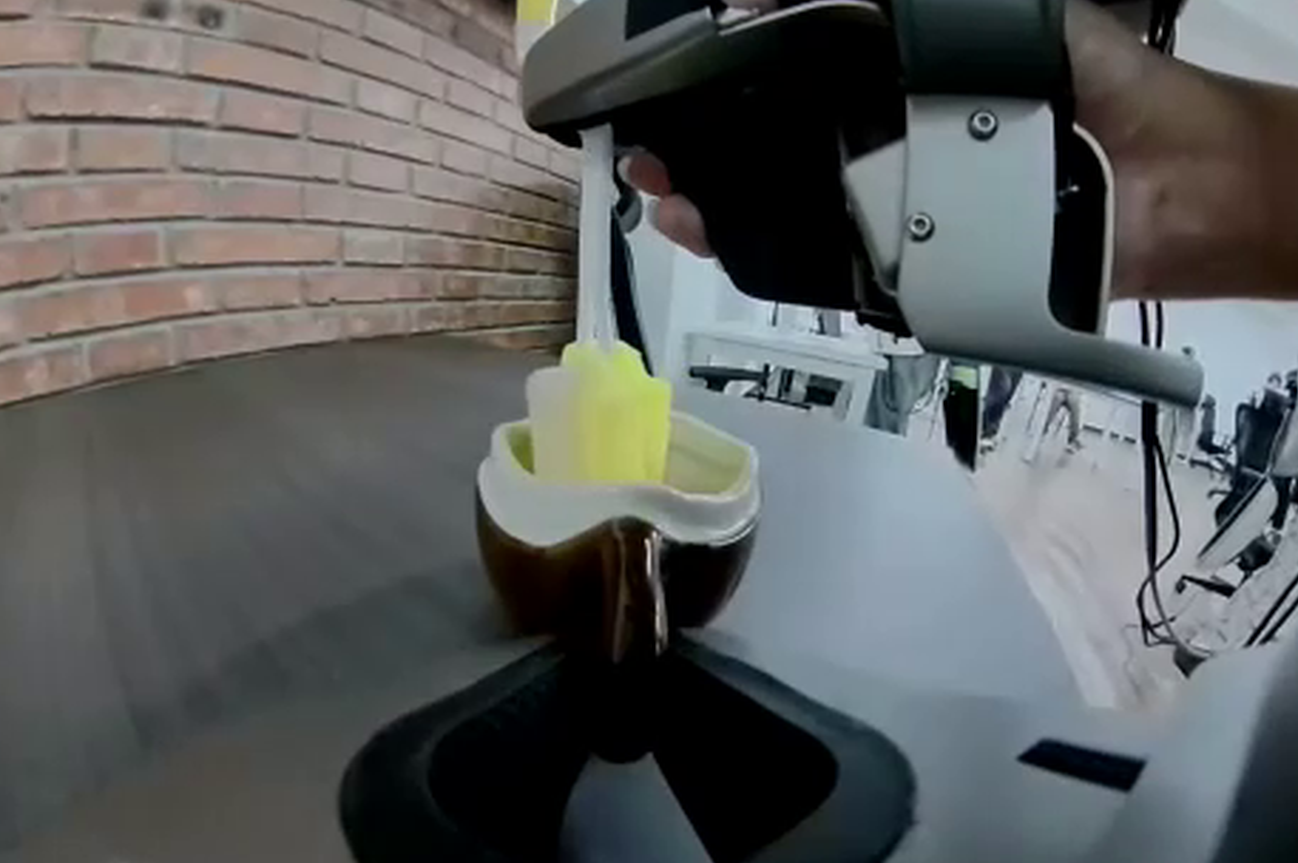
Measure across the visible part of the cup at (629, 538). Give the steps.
Actual span ≈ 7.1 cm
Endpoints: (481, 546), (754, 532)
Apparent span = √((754 − 481)² + (546 − 532)²) = 273 px
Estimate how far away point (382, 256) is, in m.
0.620
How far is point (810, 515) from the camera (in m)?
0.245
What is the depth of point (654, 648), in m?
0.075
